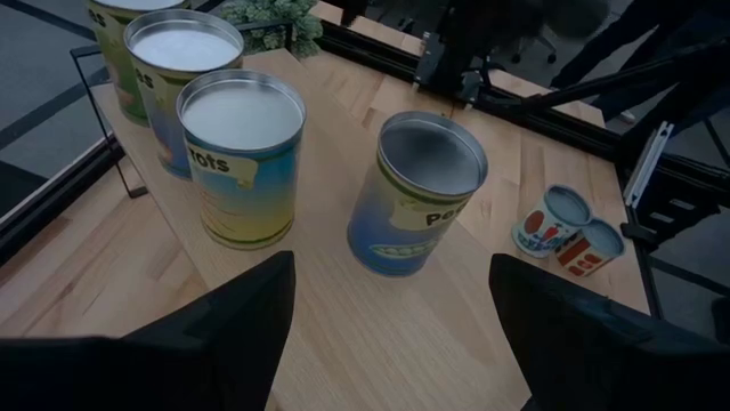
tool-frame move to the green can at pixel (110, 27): 7.1 inches left / 3.4 inches up / 6.7 inches forward
